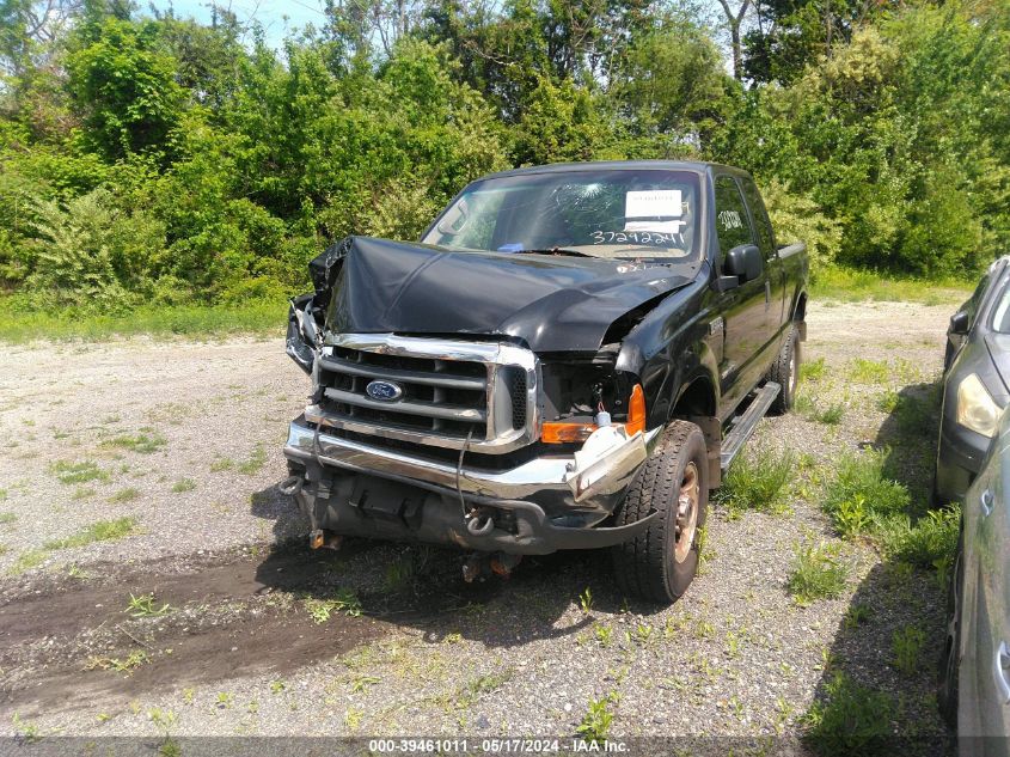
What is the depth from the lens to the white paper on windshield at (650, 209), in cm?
442.6
